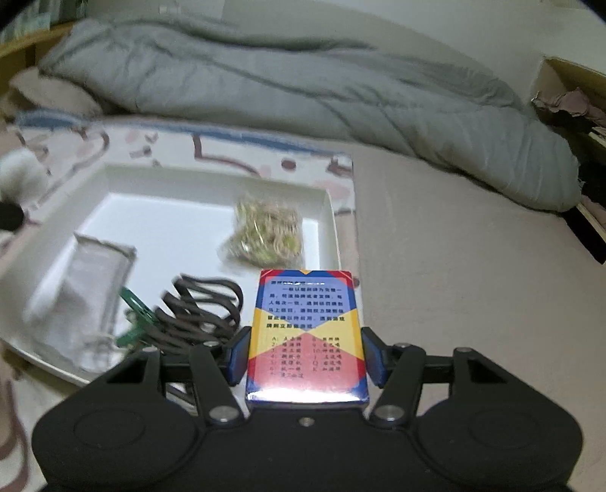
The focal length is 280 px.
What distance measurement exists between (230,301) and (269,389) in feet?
0.335

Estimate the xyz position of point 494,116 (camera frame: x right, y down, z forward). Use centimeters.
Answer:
(58.6, -46.2, 66.0)

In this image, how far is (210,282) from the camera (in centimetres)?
20.4

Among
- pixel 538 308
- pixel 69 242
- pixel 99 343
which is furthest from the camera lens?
pixel 538 308

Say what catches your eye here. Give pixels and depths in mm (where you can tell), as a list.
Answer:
- clear packet (87,288)
- green clip (130,337): 179 mm
- colourful card box (307,329): 126 mm

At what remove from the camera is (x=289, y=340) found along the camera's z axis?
0.122 meters

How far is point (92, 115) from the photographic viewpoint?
0.528m

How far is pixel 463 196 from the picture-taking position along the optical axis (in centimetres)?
56.6

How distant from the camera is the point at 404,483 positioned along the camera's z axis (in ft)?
0.116

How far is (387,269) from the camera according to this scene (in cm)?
34.5

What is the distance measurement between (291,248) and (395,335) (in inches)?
5.48

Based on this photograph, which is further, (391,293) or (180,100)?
(180,100)

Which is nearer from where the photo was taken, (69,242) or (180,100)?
(69,242)

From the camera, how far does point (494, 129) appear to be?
626 millimetres

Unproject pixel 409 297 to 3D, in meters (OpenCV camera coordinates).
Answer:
(0.119, 0.042, 0.316)

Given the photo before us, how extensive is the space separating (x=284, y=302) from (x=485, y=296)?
13.11 inches

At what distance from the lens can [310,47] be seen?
0.748 metres

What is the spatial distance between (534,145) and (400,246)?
71.3cm
